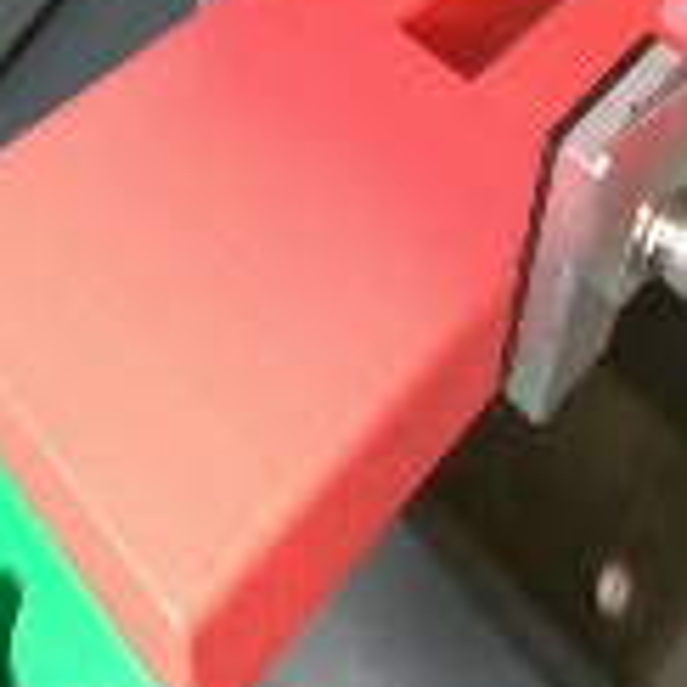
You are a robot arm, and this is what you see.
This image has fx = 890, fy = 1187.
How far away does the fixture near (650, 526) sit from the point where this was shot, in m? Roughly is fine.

The fixture near (650, 526) sits about 0.29 metres away.

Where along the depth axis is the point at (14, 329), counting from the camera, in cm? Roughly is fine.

Roughly 12 centimetres.

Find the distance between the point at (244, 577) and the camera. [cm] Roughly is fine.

I'd estimate 10 centimetres.

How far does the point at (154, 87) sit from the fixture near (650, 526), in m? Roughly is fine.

0.21 metres or so.

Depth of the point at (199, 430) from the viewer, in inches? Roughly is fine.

Somewhere near 4 inches.

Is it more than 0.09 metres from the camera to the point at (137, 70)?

Yes

